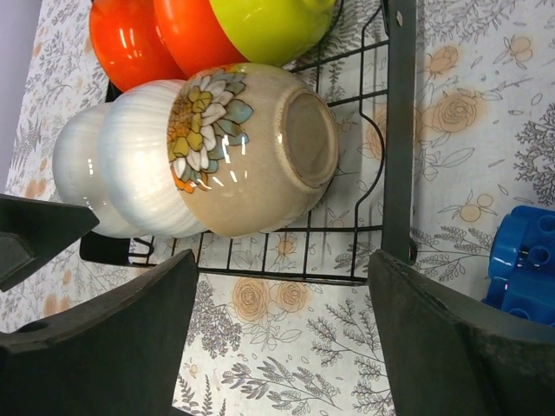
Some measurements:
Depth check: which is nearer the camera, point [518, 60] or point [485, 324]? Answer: Point [485, 324].
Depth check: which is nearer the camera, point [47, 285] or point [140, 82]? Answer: Point [140, 82].
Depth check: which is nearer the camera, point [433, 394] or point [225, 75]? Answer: Point [433, 394].
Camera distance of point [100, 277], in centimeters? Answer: 45.1 cm.
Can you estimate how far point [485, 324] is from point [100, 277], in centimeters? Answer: 46.0 cm.
